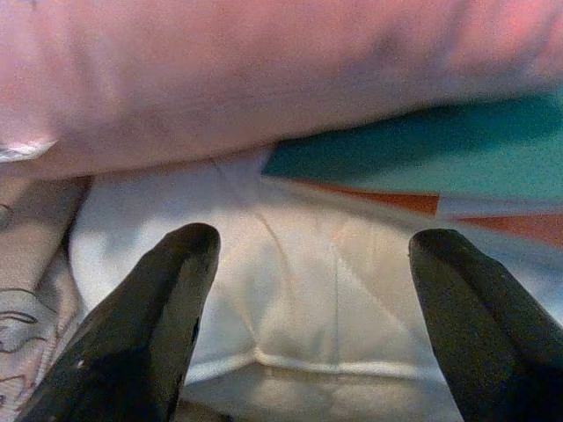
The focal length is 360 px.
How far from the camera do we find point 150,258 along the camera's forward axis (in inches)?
3.15

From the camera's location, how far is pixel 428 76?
0.115 m

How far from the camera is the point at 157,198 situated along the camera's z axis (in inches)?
8.16

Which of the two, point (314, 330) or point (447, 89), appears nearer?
point (447, 89)

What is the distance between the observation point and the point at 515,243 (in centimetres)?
15.3

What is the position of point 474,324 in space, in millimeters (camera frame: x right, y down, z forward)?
(37, 22, 70)

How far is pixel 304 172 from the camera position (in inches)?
7.04

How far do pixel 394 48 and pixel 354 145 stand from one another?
59mm

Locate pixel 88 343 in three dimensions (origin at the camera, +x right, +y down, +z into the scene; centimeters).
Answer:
(-3.3, 2.2, 6.0)

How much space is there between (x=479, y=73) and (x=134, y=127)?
0.409 ft

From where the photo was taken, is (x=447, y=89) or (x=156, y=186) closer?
(x=447, y=89)

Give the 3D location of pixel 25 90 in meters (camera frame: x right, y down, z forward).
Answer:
(-0.101, -0.047, 0.138)

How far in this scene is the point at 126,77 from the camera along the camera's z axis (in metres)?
0.126

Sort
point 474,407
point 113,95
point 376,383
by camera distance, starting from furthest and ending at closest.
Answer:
point 376,383, point 113,95, point 474,407

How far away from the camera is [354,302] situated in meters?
0.176

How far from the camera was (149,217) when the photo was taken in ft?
0.674

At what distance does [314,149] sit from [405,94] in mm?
61

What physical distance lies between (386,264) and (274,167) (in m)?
0.073

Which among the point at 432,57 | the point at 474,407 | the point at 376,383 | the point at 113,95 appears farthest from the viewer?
the point at 376,383

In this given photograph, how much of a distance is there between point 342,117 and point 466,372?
9.4 centimetres

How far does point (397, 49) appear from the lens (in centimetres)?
11.0

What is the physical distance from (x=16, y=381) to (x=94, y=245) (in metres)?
0.075

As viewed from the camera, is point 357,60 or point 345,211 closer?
point 357,60
